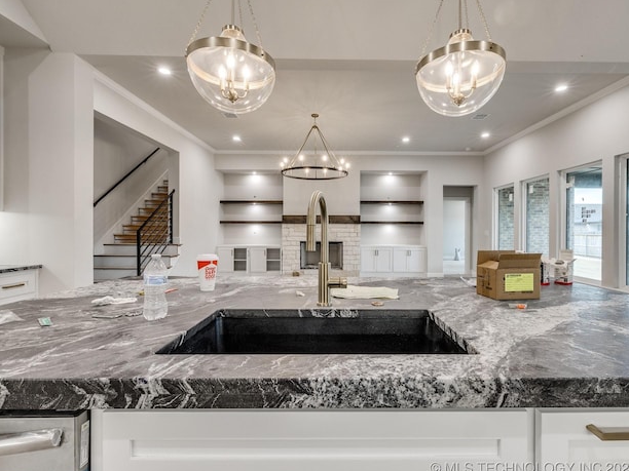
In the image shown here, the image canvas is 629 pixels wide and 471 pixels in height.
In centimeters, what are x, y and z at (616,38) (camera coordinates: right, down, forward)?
(243, -159, 258)

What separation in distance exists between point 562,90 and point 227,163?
595 centimetres

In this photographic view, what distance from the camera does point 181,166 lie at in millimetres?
5449

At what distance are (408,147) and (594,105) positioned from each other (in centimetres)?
304

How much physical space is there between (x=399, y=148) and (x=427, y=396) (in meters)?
6.66

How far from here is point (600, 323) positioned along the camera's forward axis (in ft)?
3.44

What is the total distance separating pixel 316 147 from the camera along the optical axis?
6.03 meters

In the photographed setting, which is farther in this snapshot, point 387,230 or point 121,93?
point 387,230

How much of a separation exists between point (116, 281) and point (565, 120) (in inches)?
230

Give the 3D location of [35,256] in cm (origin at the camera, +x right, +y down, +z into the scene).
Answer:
(-251, 19, 283)

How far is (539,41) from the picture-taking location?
8.54 feet

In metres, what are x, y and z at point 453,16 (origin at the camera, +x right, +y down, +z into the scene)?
(1.09, -1.71, 2.49)

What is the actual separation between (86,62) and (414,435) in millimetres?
3883

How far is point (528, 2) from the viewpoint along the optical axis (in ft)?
7.86

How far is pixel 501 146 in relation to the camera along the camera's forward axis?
6.34 meters

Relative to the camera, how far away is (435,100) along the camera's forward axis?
70.1 inches

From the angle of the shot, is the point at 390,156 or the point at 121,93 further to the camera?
the point at 390,156

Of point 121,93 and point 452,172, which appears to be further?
point 452,172

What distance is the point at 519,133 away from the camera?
18.5 feet

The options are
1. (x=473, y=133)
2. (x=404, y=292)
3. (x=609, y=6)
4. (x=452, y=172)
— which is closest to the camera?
(x=404, y=292)

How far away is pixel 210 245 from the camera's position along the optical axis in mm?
6764

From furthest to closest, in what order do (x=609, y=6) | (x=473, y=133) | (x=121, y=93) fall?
(x=473, y=133) → (x=121, y=93) → (x=609, y=6)

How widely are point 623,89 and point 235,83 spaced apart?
4.54 metres
